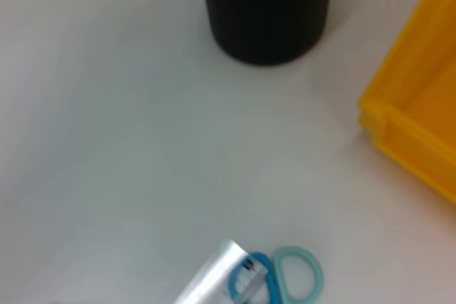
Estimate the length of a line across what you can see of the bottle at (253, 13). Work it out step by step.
Actual size: about 7.3 cm
Endpoints: (208, 13), (326, 13)
Size in pixels = 326 - 208 = 118 px
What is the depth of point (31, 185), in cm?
33.0
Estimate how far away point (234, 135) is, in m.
0.323
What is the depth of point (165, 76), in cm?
34.6
